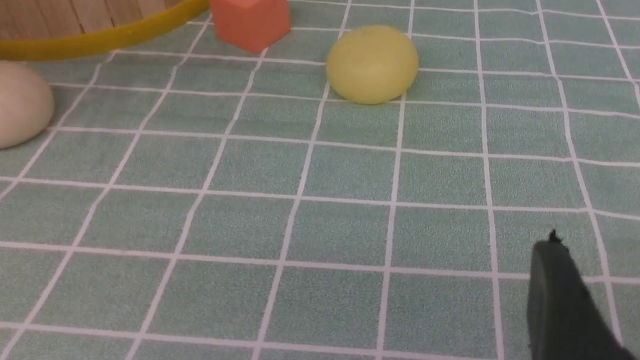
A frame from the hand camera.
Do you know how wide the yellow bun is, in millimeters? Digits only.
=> 51
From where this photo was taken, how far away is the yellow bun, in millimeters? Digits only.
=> 296
